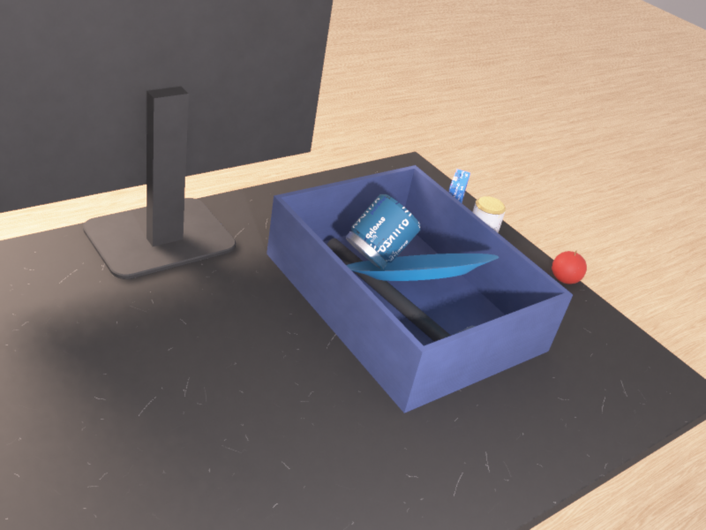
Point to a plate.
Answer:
(424, 264)

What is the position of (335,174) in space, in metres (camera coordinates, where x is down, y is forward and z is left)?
(-0.186, 1.590, 0.035)

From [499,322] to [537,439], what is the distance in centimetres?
17.4

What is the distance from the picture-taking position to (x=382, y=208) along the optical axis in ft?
4.09

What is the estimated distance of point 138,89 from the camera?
113.4cm

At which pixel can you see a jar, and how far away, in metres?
(383, 230), 1.238 metres

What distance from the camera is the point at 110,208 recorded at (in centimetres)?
266.8

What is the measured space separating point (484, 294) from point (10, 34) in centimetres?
82.8

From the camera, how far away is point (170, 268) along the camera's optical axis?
126.5 centimetres

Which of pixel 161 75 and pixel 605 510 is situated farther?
pixel 605 510

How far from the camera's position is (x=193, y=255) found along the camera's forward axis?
1287 mm

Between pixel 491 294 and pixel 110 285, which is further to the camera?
pixel 491 294

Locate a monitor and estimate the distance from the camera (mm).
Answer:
(152, 109), 1143 mm

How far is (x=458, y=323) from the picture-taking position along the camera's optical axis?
1271 mm

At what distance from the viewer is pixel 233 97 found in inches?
48.85

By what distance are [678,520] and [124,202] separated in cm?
199.0

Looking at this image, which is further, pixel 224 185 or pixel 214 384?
pixel 224 185

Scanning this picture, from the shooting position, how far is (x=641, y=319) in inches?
104.88

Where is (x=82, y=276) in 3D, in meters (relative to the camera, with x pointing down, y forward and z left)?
(0.017, 1.218, 0.425)

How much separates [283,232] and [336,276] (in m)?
0.15
